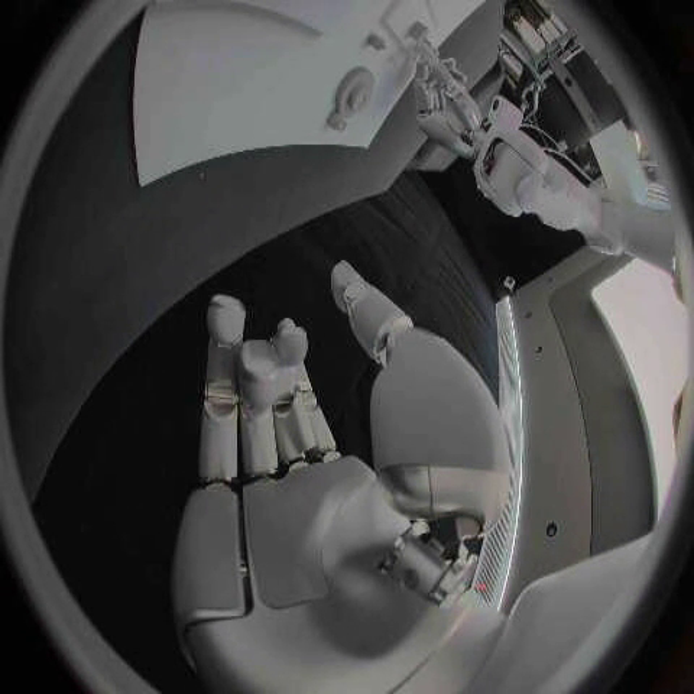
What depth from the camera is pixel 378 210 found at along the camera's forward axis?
1739 millimetres

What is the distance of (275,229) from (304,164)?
0.389 ft

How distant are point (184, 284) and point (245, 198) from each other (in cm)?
12.9

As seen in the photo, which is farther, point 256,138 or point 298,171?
point 298,171

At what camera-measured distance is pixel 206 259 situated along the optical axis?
22.8 centimetres

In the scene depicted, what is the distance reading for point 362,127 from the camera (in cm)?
25.3

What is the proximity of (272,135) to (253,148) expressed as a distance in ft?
0.077

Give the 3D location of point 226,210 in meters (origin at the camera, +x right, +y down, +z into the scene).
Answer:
(-0.146, -0.138, 0.198)

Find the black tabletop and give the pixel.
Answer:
(119, 412)

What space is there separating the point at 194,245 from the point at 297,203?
0.204 metres

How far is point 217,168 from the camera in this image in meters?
0.143

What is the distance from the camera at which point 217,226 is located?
0.673 feet

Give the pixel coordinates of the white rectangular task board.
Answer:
(232, 80)

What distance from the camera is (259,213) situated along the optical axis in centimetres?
26.0

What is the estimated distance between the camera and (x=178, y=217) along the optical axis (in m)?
0.143

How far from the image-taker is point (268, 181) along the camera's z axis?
22.2cm

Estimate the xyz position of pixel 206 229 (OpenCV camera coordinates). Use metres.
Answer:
(-0.168, -0.116, 0.191)
